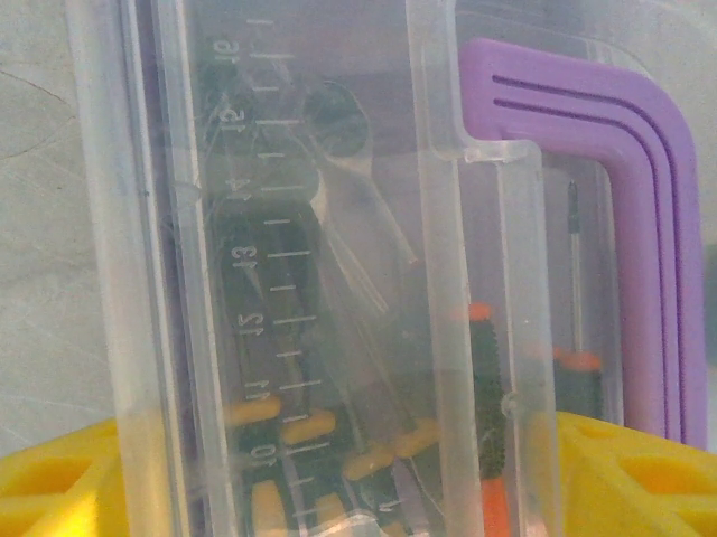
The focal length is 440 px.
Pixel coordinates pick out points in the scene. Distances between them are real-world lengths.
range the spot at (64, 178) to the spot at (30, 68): 4.0 centimetres
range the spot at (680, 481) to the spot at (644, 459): 0.6 centimetres
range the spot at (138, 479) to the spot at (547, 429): 7.5 centimetres
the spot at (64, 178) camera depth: 16.2 centimetres
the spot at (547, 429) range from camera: 8.4 centimetres
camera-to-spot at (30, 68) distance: 15.7 centimetres
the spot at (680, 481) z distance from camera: 6.9 centimetres
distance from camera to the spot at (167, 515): 7.6 centimetres
